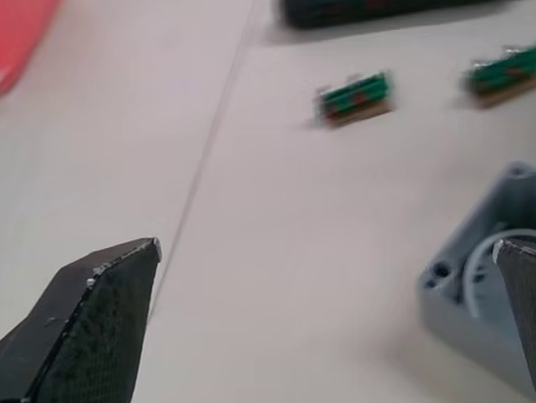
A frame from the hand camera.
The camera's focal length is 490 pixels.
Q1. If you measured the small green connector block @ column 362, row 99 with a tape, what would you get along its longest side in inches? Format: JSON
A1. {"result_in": 1.8}

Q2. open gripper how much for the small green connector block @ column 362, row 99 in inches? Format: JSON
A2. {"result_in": 0.9}

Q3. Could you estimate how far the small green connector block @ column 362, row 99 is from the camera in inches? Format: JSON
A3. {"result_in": 12.0}

